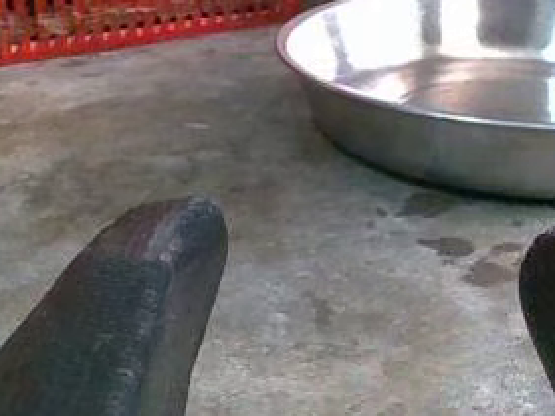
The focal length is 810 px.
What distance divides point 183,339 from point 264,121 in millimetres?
249

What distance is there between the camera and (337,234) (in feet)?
0.791

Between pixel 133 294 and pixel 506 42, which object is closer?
pixel 133 294

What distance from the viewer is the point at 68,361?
6.6cm

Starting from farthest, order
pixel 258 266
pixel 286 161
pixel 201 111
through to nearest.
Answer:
pixel 201 111
pixel 286 161
pixel 258 266

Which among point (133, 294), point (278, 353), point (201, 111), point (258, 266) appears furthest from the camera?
point (201, 111)

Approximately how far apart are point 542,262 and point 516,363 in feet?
0.291

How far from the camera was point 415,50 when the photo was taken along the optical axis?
0.368m

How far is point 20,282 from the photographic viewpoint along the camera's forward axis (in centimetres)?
22.3

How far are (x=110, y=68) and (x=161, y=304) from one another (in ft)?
1.141

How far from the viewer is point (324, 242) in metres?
0.236

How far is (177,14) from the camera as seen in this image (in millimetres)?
443

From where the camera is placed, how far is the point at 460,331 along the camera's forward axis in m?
0.195

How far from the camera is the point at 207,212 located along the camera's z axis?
3.91 inches

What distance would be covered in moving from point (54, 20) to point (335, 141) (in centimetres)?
18.9

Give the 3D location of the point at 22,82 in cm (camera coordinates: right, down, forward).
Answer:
(-12.1, -6.1, 38.8)

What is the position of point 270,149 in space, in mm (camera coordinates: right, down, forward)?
(-2, -22, 302)

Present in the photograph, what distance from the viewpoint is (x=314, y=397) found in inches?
6.94

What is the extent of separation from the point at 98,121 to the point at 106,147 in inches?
1.16

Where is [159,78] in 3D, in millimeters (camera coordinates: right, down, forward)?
(-56, -63, 386)

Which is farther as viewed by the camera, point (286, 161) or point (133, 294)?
point (286, 161)

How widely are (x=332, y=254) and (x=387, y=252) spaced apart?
16 mm

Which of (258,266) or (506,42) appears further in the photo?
(506,42)
